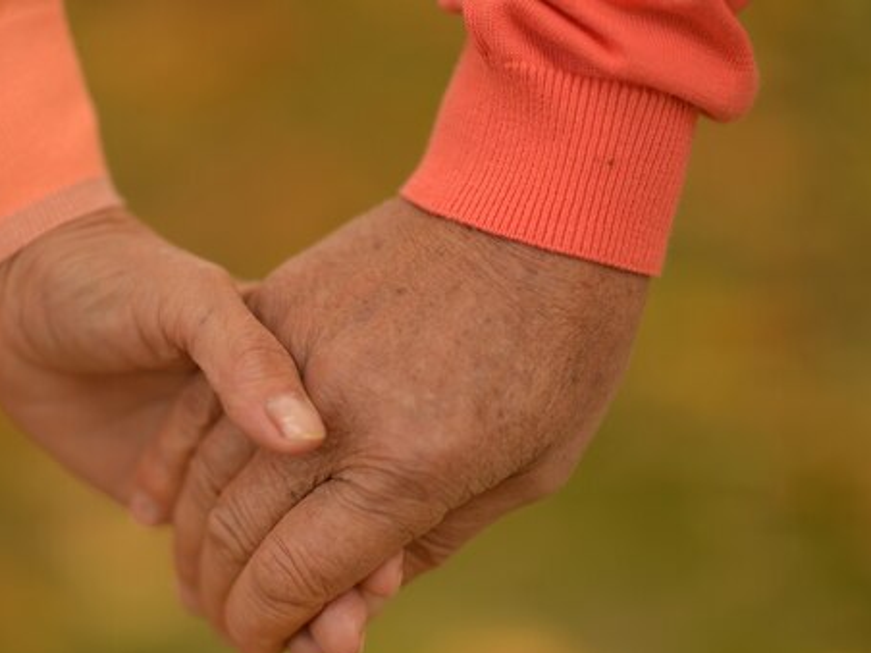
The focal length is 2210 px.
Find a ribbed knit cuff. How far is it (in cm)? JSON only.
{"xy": [557, 162], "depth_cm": 71.3}
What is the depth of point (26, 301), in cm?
81.1
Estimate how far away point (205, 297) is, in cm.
75.9
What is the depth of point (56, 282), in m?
0.798
